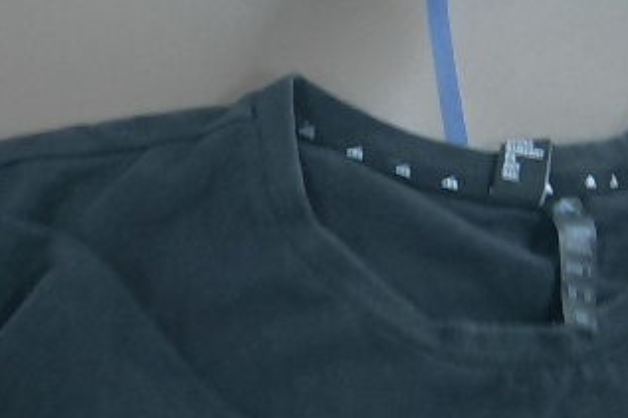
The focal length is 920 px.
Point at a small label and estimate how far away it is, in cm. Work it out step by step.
Location: (522, 171)
Endpoints: (495, 166), (548, 173)
Span in pixels = √((548 − 495)² + (173 − 166)²) = 53 px
True span ≈ 2.2 cm
Distance = focal length × true span / span in pixels = 920 × 2.2 / 53 = 38.2 cm
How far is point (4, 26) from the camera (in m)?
0.365
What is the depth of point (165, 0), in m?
0.388
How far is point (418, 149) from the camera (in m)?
0.380
